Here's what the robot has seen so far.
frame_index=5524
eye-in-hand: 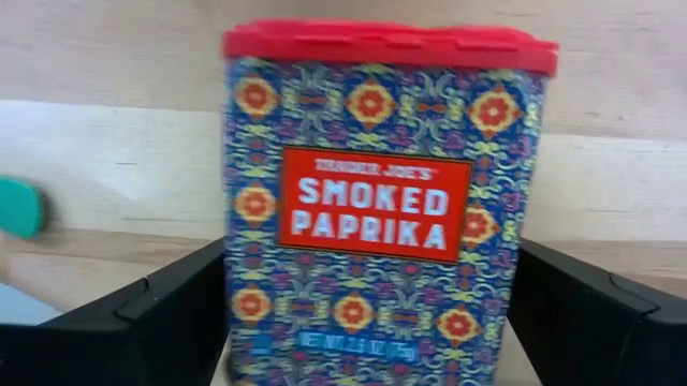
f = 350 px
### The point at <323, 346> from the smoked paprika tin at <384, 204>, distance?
Around 3.4 cm

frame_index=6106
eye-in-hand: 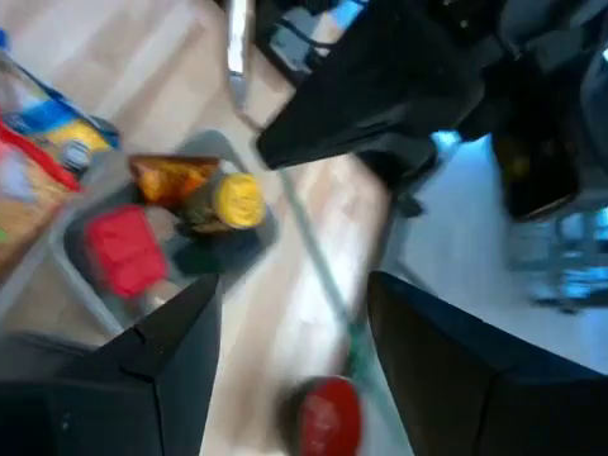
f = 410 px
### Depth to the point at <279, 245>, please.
Around 53.9 cm

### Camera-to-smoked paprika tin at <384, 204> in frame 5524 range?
Around 7.0 cm

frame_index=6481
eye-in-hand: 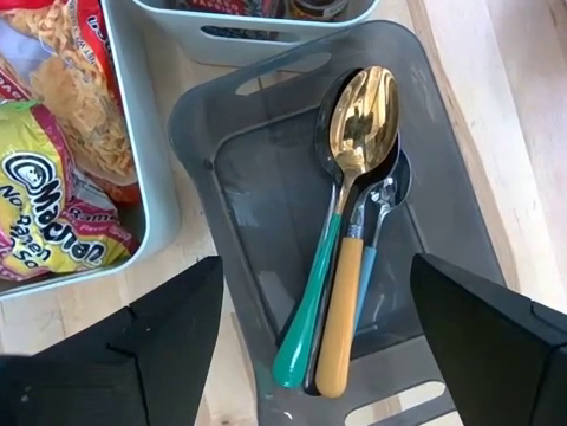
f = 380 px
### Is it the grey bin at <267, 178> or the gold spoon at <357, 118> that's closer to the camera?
The gold spoon

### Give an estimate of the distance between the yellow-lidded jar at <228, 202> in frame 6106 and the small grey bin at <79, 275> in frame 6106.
Around 12.6 cm

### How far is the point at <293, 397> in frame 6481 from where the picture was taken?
Around 26.2 cm

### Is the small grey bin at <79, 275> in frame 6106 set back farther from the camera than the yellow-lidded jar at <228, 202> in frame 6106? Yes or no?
No

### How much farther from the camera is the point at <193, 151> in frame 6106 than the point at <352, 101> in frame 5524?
39.9 cm

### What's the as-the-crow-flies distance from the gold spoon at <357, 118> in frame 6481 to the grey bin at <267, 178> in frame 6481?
Around 7.8 cm

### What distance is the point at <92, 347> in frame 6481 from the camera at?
Around 6.1 cm

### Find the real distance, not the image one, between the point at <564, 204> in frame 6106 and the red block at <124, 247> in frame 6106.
Around 27.7 cm

